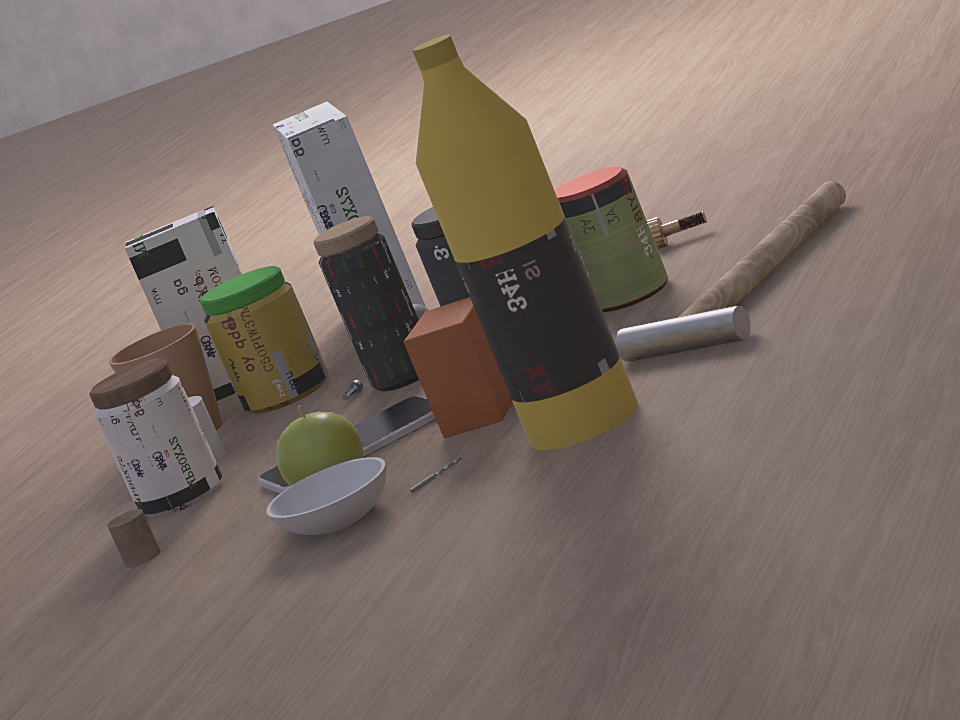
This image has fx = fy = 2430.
The distance from the camera to the bottle at (517, 257) is 1.8 m.
In camera coordinates, the bowl at (330, 497) has a depth of 1.9 m.
For the can at (612, 237) versus the spot at (590, 110), closer to the camera is the can at (612, 237).
In camera coordinates, the jar at (263, 340) has a depth of 2.2 m.
From the lens, the spot at (90, 258) is about 3.5 m away.
Seen from the camera, the spot at (510, 628) lies at a depth of 1.5 m.
From where the picture was taken, the spot at (630, 276) is about 2.1 m away.
Checking the spot at (150, 548) against the spot at (551, 60), the farther from the camera turns out to be the spot at (551, 60).
